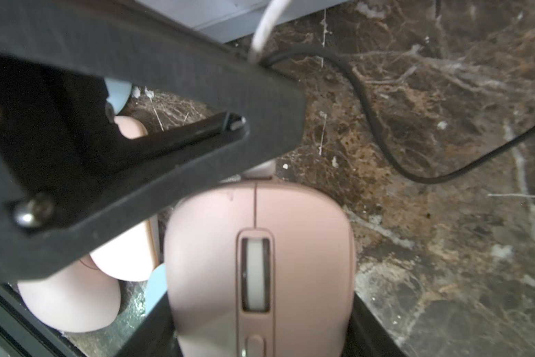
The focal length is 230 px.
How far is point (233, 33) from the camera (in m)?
0.132
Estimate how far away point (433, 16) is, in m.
0.119
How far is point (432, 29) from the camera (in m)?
0.120
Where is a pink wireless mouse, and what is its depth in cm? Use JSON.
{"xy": [259, 243], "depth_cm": 6.8}
